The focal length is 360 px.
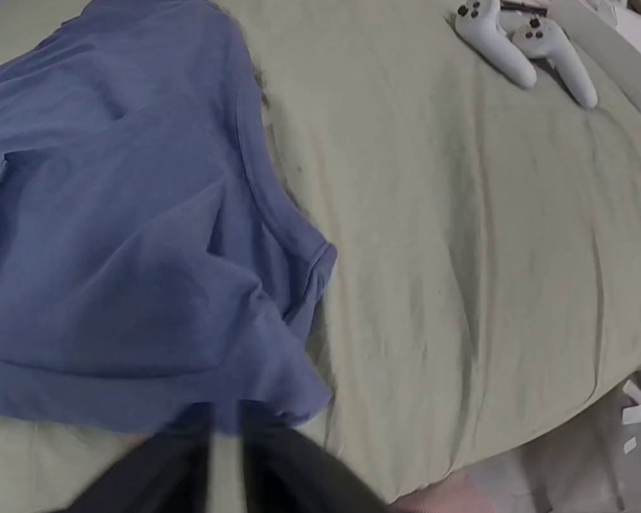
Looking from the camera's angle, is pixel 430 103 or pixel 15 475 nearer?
pixel 15 475

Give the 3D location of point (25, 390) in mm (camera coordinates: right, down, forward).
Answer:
(-144, 70, 131)

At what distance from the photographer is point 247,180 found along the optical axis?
0.211 m

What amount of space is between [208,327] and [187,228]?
2.05 inches

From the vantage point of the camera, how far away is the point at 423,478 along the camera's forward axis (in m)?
0.147

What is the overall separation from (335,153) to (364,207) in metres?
0.046

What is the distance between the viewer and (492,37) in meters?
0.316

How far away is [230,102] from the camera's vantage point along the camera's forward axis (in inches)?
9.58

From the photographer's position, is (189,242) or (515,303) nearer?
(189,242)

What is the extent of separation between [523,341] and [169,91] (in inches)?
11.34

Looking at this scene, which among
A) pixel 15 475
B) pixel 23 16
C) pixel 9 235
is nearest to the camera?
pixel 15 475

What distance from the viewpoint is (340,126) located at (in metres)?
0.246

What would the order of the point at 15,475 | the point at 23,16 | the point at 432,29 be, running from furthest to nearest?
the point at 23,16, the point at 432,29, the point at 15,475

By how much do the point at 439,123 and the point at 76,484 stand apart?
1.056 feet

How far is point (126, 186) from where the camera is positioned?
0.192 metres

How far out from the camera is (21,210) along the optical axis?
180 mm

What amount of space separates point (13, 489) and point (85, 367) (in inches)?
3.33

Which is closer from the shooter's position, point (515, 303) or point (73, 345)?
point (73, 345)

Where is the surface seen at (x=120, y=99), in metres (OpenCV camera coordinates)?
(-0.152, -0.128, 0.240)

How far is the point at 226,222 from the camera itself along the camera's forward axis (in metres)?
0.191

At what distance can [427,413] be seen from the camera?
0.160 metres

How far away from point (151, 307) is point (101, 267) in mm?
39

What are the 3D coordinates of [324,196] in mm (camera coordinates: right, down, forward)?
(3, -35, 213)
